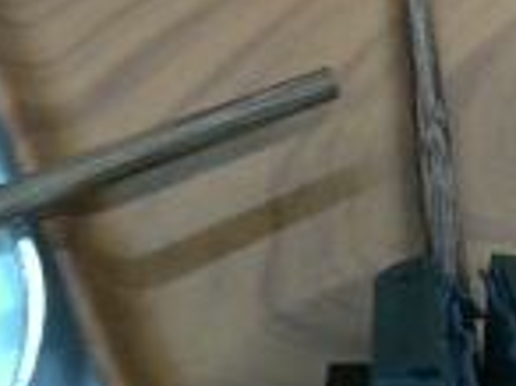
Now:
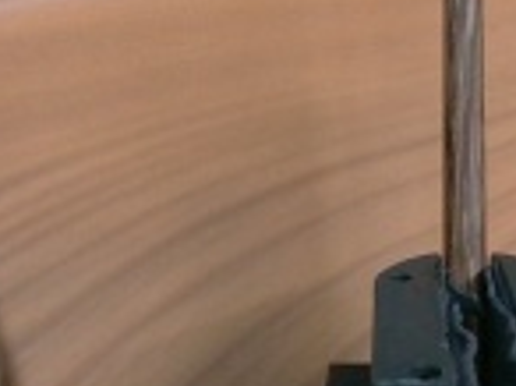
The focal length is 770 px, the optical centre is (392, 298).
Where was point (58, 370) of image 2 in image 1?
[243, 33]
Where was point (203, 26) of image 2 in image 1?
out of view
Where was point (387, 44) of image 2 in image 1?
out of view
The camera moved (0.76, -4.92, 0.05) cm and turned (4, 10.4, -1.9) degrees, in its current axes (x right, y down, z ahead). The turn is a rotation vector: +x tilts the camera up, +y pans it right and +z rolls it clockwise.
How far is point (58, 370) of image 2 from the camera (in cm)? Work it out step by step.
In image 1: (243, 33)
Lens distortion: small
Without the rotation = (243, 33) rotated by (-4, -10.4, 1.9) degrees = (105, 73)
Disparity in y = 73 - 370 = -297 px
Pixels from centre = 73 - 298 = -225 px
Depth = (focal length * move down - pixels from centre * move ahead) / disparity = (770 * (-4.92) - (-225) * 0.05) / (-297) = (-3788.4 - (-11.25)) / (-297) = -3777.15 / (-297) = 12.7 cm
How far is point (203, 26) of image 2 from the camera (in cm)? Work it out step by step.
In image 1: out of view, so can't triangulate
Depth ~ 15.6 cm
